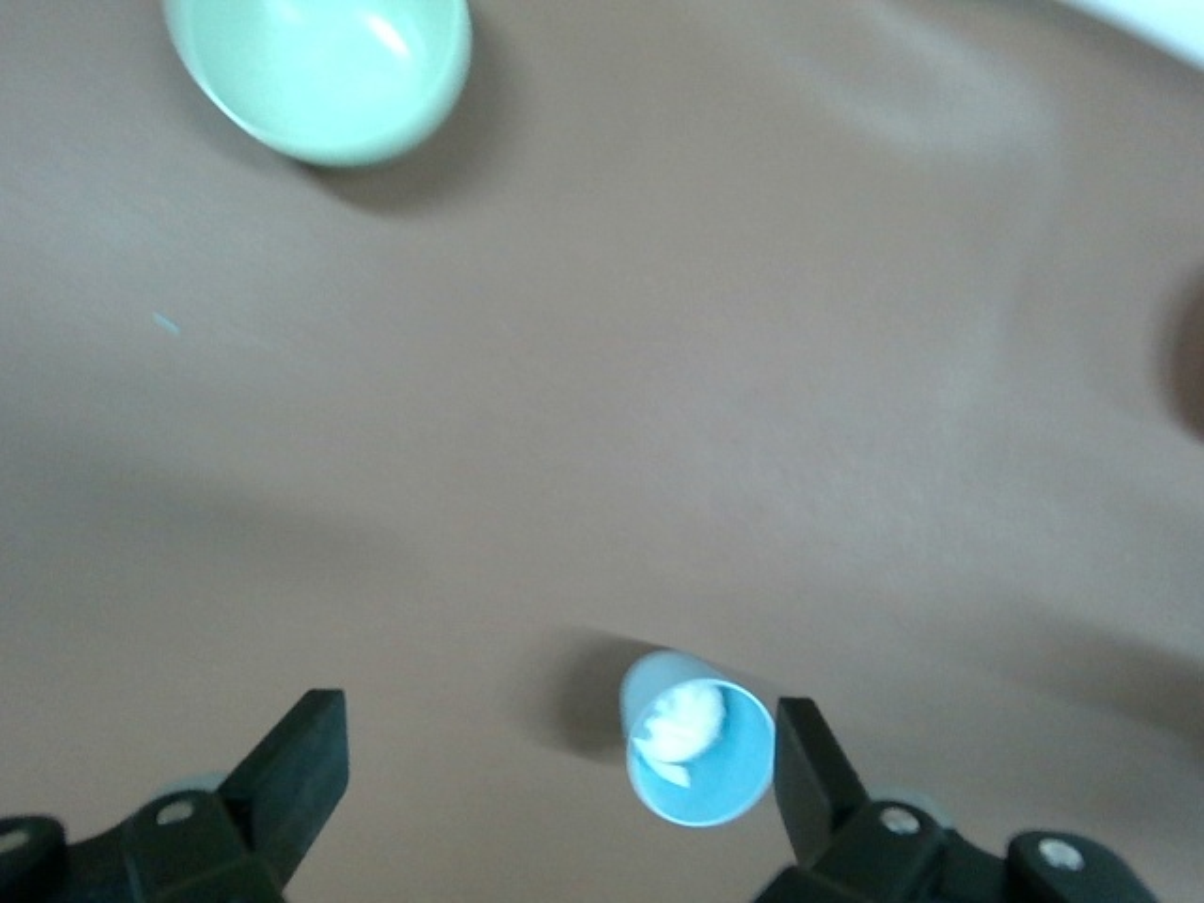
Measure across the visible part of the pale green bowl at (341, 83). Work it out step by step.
Real span ≈ 12.4 cm
Edge pixels: (198, 82), (463, 82)
Apparent span = 463 - 198 = 265 px
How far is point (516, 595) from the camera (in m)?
0.43
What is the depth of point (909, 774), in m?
0.47
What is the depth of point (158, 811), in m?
0.10
